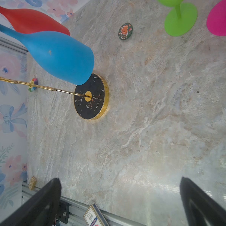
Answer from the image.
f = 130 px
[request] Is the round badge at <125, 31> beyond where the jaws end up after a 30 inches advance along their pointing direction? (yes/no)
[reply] No
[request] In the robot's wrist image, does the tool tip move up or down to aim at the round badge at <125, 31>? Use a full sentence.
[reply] As shown by the wrist cam, the gripper reaches the round badge at <125, 31> in aim by moving up.
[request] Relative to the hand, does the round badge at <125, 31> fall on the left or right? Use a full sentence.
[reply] In this image, the round badge at <125, 31> sits on the gripper's right.
